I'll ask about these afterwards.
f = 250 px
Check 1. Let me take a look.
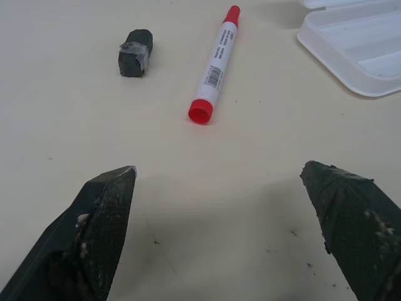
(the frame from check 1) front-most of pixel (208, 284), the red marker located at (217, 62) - Pixel (208, 284)
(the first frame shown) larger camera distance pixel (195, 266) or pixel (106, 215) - Pixel (195, 266)
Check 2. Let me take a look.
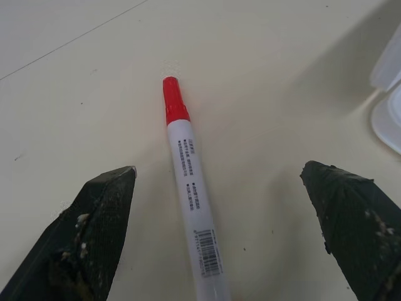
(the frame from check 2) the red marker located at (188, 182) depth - 122mm
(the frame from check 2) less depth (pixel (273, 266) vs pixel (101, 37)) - Pixel (273, 266)
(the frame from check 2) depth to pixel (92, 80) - 171mm
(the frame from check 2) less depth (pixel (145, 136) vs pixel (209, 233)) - Pixel (209, 233)
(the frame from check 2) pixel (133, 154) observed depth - 143mm
